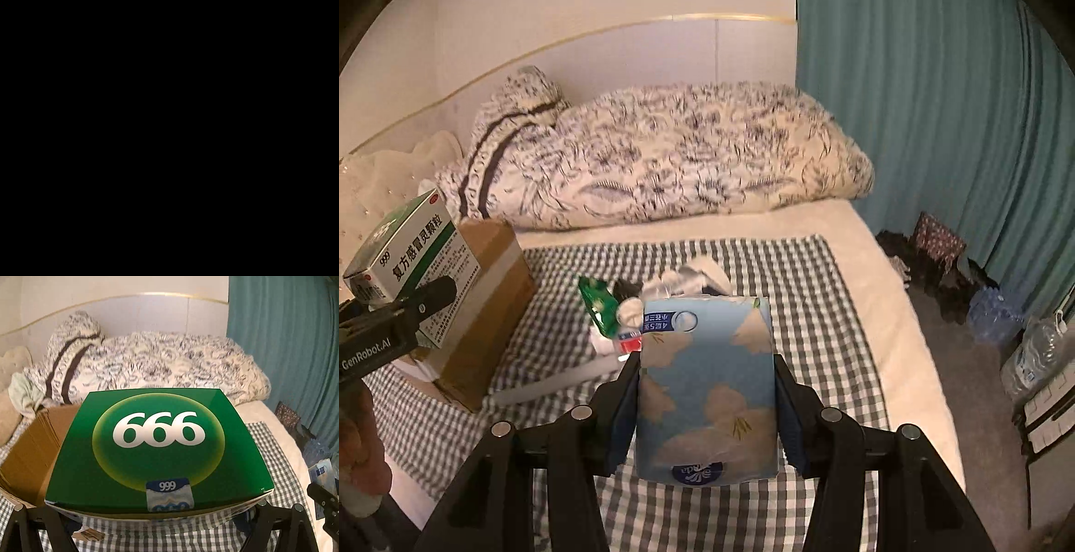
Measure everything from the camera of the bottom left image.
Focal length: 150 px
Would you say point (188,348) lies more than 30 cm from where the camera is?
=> Yes.
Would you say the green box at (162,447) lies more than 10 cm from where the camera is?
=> No.
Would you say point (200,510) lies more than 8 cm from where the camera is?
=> No.
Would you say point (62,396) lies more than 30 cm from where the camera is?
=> Yes.
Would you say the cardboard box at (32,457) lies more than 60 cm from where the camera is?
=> No.
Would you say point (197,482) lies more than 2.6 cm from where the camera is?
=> Yes.
